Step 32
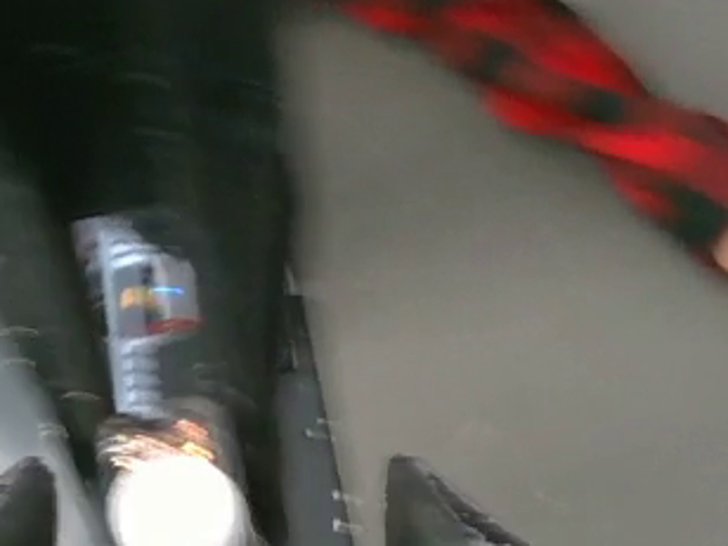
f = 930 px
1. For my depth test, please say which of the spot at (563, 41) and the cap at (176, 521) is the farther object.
the spot at (563, 41)
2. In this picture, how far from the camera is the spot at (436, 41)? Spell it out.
fifty-nine centimetres
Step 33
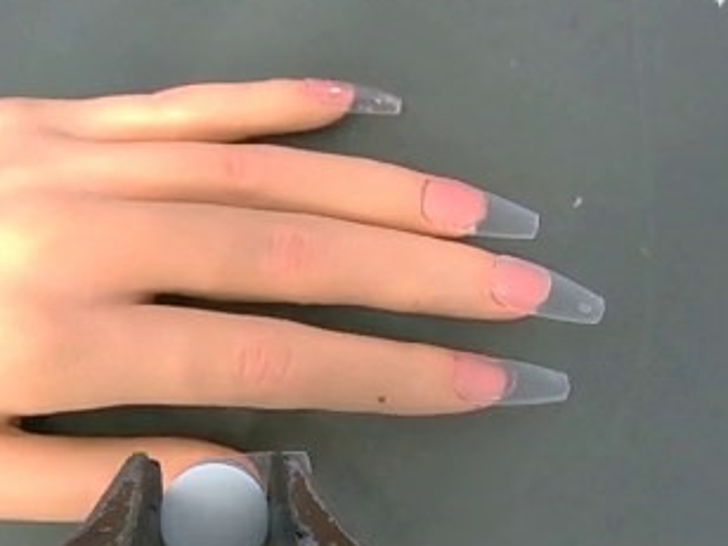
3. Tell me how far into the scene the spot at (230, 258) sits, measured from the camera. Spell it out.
seventeen centimetres
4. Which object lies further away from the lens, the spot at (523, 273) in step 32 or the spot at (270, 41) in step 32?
the spot at (523, 273) in step 32
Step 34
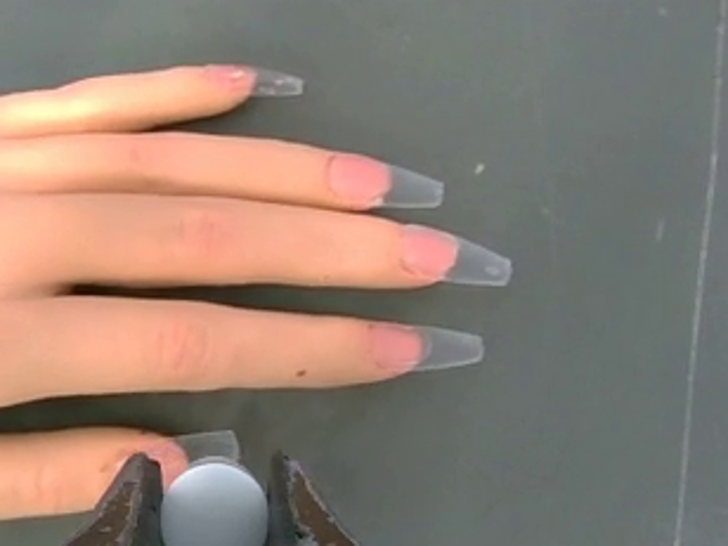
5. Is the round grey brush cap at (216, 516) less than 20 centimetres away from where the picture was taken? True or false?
true
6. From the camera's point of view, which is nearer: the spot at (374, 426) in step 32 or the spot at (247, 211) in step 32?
the spot at (247, 211) in step 32
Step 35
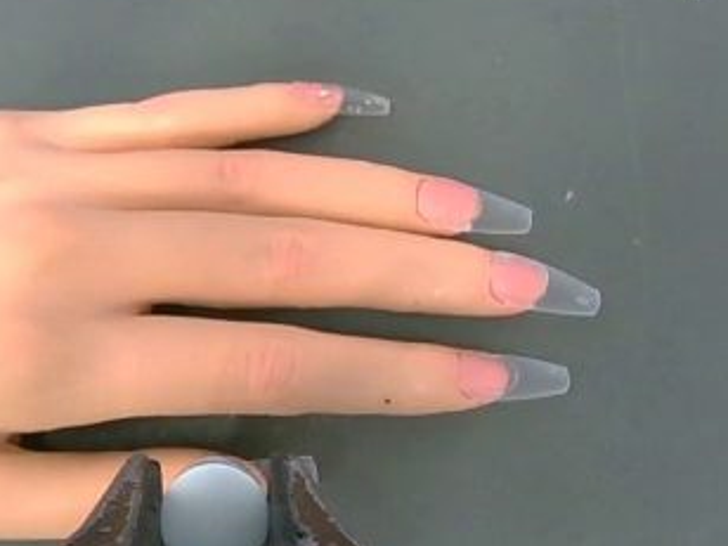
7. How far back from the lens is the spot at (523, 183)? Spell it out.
twenty centimetres
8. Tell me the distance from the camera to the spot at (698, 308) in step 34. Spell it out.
nineteen centimetres
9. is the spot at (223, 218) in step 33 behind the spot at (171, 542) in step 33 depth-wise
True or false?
true
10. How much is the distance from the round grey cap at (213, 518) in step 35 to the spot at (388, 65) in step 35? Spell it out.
eleven centimetres
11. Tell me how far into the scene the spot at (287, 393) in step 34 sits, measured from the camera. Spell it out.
nineteen centimetres
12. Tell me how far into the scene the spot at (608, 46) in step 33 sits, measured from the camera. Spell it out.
twenty centimetres
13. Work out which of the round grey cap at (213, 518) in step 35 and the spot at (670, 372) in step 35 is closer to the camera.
the round grey cap at (213, 518) in step 35
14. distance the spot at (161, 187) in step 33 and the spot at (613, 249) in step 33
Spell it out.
nine centimetres
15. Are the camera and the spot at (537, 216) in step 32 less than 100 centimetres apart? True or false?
true
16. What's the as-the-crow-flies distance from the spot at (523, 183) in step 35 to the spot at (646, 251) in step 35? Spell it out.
three centimetres
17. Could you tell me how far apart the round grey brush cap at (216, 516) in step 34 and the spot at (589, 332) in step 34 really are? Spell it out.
nine centimetres
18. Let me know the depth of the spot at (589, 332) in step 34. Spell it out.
nineteen centimetres
